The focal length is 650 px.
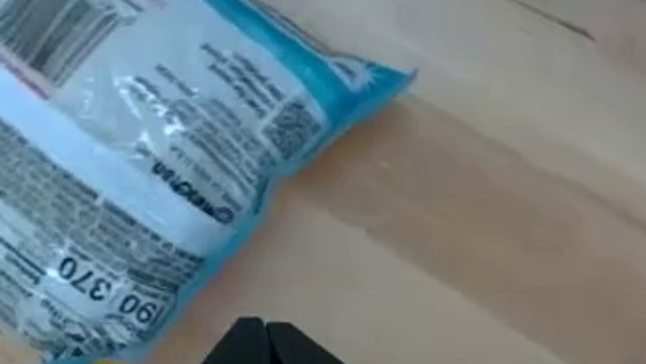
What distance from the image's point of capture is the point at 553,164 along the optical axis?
0.168 meters

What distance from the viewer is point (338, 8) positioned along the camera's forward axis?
176mm

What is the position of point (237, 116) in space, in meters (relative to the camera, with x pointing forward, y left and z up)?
(0.141, 0.019, 0.014)

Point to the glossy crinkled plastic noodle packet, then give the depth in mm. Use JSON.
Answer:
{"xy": [68, 136], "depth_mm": 134}

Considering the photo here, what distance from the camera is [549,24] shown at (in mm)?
171

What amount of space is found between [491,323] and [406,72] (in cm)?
6.6

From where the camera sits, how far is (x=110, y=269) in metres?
0.137

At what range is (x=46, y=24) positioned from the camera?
13.9 centimetres

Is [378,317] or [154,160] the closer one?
[154,160]

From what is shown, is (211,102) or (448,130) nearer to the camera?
(211,102)

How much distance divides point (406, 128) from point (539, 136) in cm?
3.1

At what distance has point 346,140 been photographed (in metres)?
0.173

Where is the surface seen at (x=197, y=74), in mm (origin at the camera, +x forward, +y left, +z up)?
(140, 27, 23)

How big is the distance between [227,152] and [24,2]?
58 mm

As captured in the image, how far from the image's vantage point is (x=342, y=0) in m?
0.176

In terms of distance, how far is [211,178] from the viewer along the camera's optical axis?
0.455 ft

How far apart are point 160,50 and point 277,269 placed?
0.215 ft
